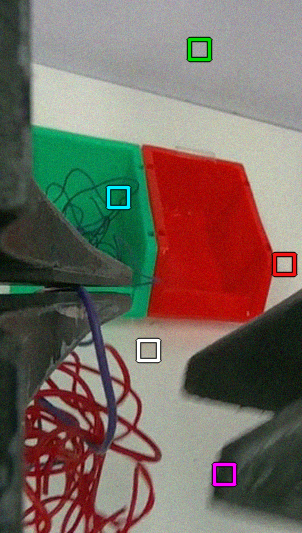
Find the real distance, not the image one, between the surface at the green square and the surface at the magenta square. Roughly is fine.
28 inches.

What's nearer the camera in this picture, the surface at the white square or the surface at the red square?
The surface at the white square.

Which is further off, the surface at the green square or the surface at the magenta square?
The surface at the green square.

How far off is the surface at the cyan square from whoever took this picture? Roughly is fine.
20 inches.

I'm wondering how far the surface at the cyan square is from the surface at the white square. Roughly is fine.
6 inches.

